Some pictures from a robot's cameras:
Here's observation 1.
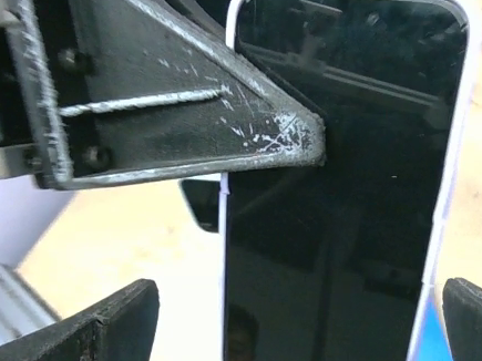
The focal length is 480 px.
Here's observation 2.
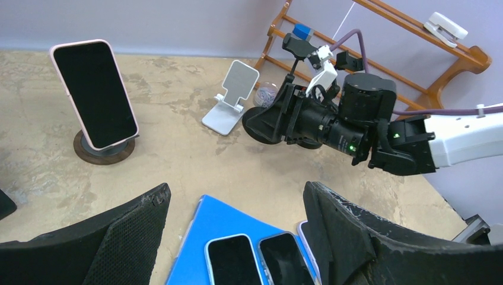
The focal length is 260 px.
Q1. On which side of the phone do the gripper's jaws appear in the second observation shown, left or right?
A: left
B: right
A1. B

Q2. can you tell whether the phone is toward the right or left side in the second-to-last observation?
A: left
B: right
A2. B

